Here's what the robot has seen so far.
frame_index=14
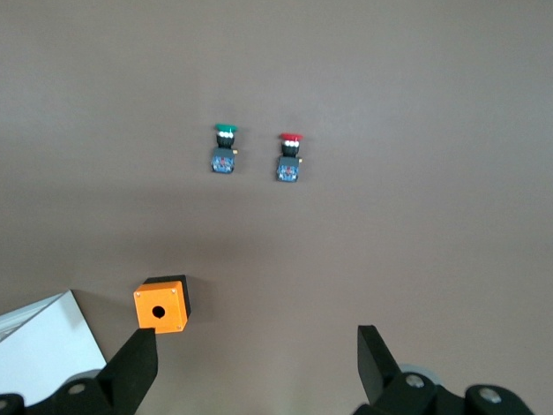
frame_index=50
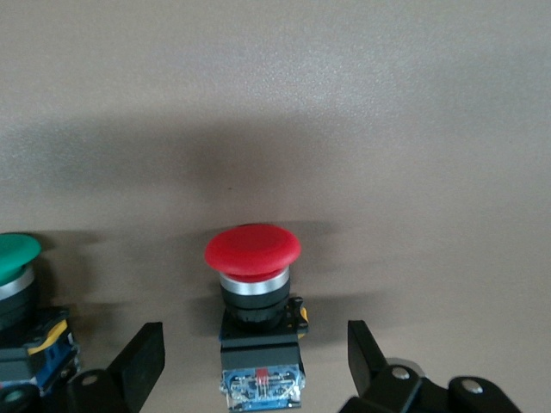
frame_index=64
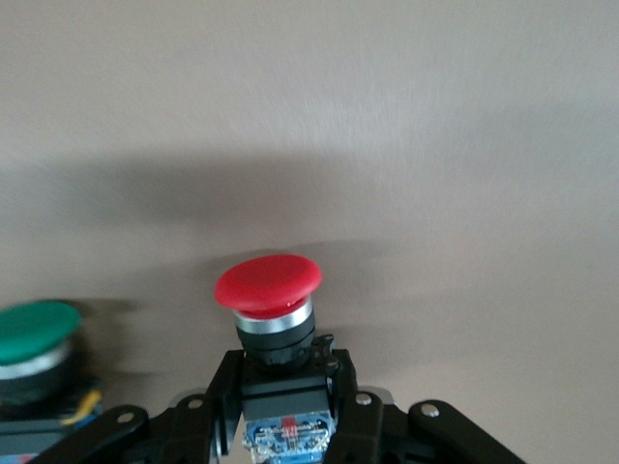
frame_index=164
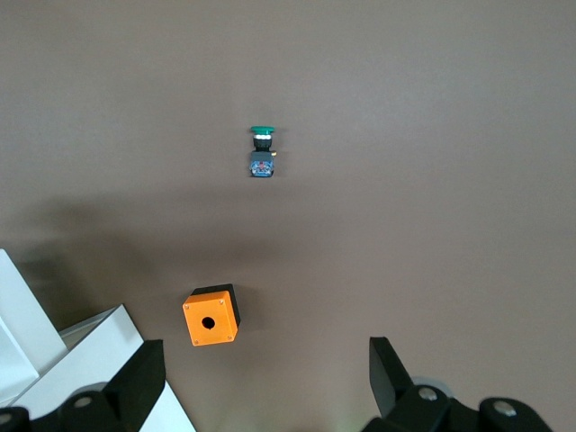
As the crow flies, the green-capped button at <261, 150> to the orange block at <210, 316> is 281 millimetres.
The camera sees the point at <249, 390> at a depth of 669 millimetres.
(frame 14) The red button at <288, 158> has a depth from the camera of 565 millimetres.
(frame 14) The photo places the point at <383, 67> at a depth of 564 millimetres.
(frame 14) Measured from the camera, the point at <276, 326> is 644 millimetres away.
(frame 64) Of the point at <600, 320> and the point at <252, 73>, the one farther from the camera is the point at <600, 320>.
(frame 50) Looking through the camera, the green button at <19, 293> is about 135 millimetres away.
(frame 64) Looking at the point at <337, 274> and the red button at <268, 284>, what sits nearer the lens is the red button at <268, 284>.
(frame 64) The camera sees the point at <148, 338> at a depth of 175 millimetres.
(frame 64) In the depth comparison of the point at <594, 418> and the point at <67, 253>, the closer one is the point at <67, 253>.
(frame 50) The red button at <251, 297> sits 137 millimetres from the camera.
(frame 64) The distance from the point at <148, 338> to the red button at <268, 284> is 77 millimetres.
